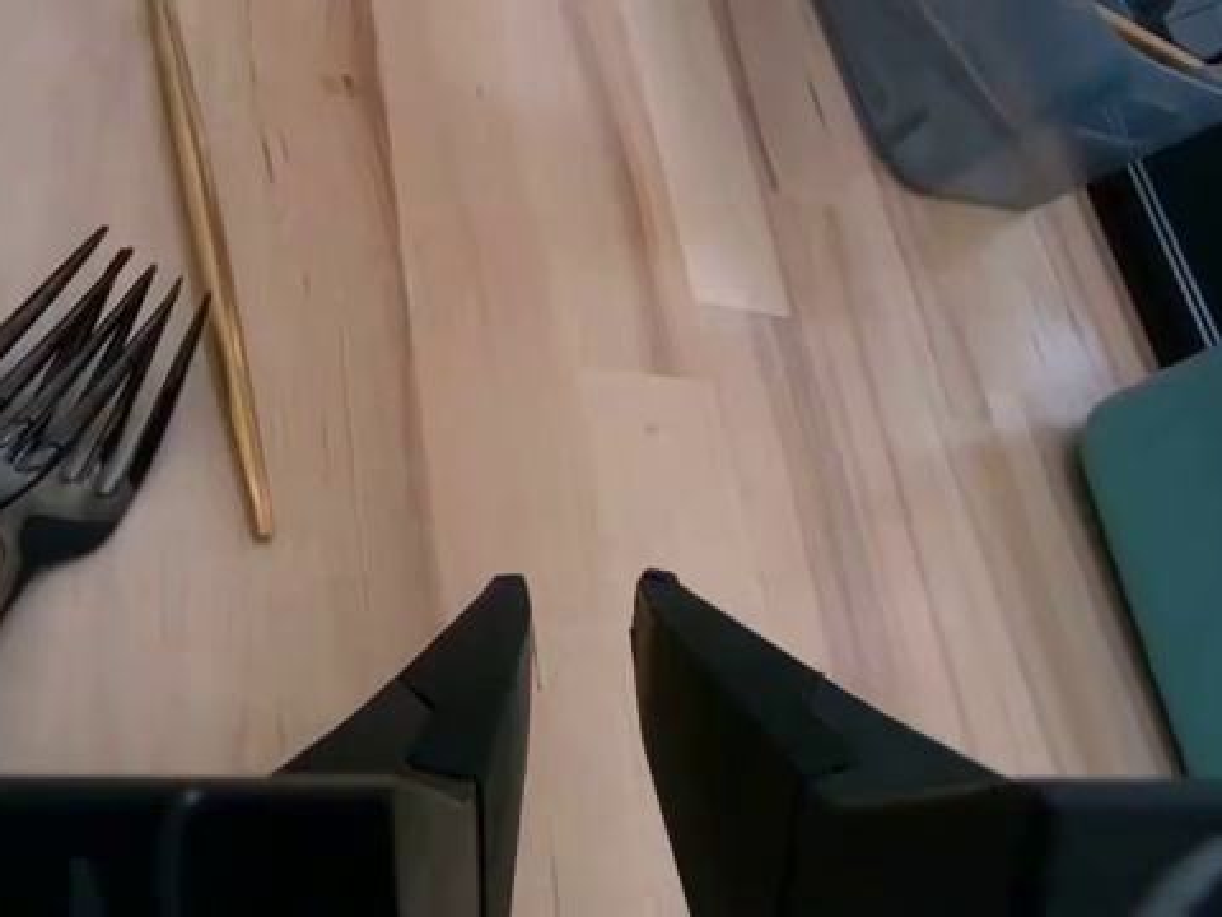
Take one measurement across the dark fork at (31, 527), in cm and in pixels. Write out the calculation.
True size ≈ 1.4 cm
Endpoints: (4, 510), (77, 556)
Size in the image = √((77 - 4)² + (556 - 510)²) = 86 px
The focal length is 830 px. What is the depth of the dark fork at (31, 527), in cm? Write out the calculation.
Depth = focal length · true size / size in the image = 830 · 1.4 / 86 = 13.5 cm
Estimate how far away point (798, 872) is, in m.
0.06
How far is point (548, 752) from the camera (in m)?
0.17
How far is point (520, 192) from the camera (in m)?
0.23
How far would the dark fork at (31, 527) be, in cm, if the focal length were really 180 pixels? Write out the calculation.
Depth = focal length · true size / size in the image = 180 · 1.4 / 86 = 2.9 cm
